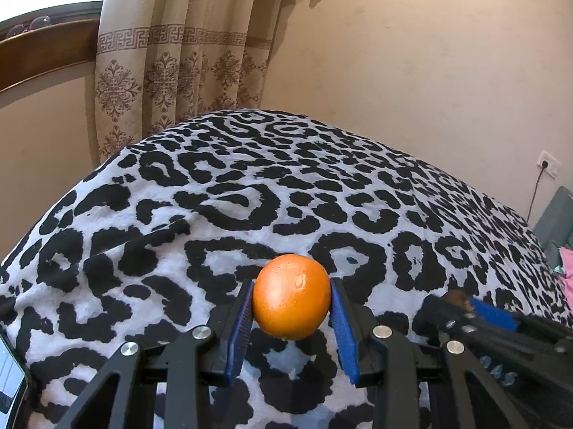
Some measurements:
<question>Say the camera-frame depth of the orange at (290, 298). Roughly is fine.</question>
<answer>It's 10 centimetres away.</answer>
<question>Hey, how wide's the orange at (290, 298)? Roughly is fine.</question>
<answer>It's about 3 centimetres across.</answer>
